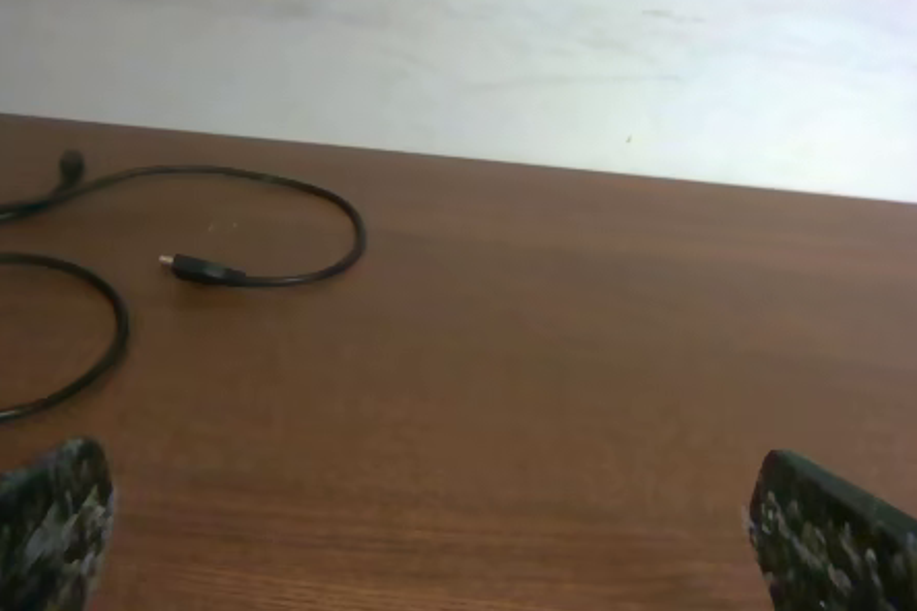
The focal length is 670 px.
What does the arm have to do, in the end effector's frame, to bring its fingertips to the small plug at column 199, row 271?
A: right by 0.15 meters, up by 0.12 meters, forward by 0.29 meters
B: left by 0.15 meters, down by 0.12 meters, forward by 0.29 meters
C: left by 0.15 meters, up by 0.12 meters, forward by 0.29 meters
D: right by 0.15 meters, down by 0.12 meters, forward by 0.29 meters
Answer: B
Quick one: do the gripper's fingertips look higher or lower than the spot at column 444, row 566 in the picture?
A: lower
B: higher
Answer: B
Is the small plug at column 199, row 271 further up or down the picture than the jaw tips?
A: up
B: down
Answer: A
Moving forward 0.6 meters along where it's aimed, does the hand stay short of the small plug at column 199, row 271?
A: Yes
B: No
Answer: B
